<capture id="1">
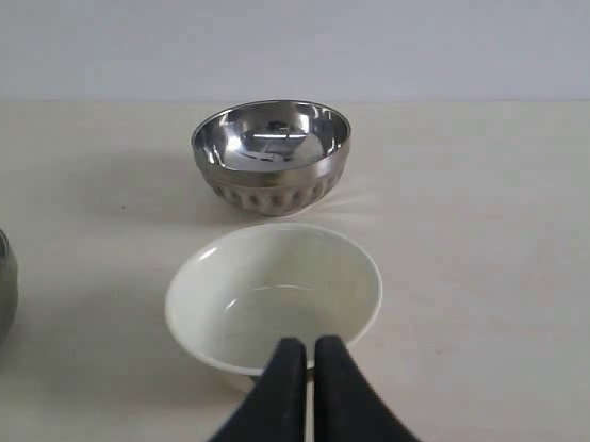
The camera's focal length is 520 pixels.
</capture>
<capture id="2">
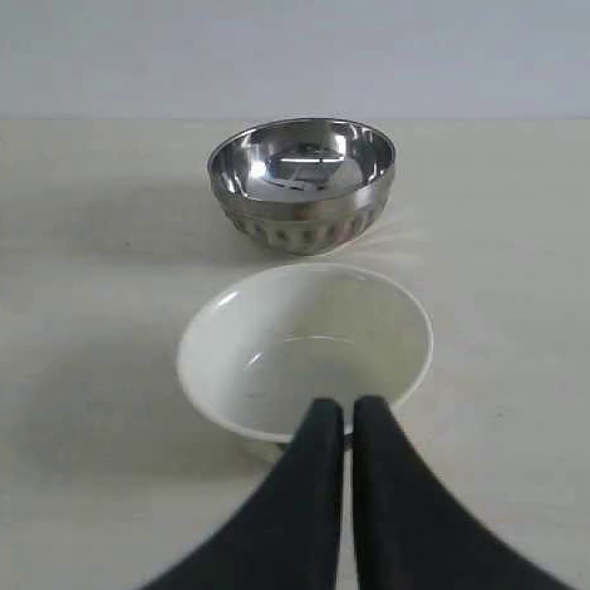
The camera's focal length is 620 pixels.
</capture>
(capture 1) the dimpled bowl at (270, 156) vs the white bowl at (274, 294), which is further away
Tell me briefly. the dimpled bowl
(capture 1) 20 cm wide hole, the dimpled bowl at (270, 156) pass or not yes
